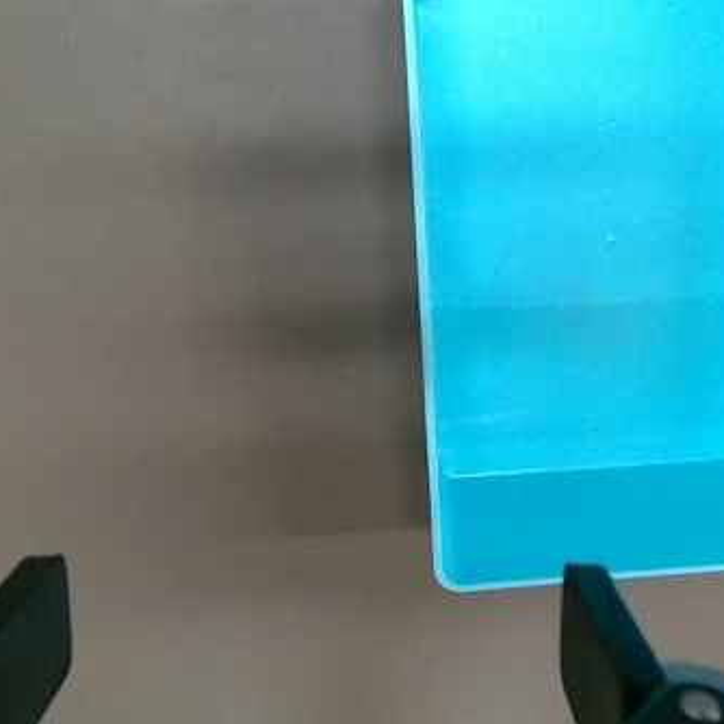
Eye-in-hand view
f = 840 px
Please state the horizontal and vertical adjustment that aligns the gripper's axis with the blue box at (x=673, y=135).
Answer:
Right: 0.183m, then up: 0.105m.
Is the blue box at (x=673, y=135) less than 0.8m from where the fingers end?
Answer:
Yes.
